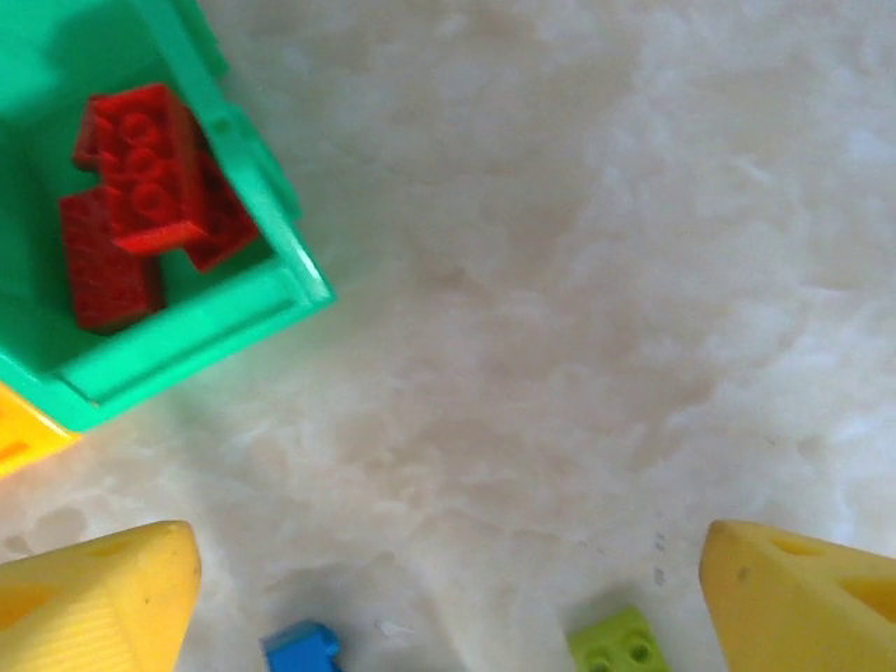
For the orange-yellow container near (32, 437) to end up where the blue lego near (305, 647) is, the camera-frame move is 0.11 m right, 0.08 m down and 0.01 m back.
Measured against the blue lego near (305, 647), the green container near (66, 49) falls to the left in the image.
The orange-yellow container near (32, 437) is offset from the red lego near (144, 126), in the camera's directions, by 0.04 m left, 0.13 m down and 0.01 m back.
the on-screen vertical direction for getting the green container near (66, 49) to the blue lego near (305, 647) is down
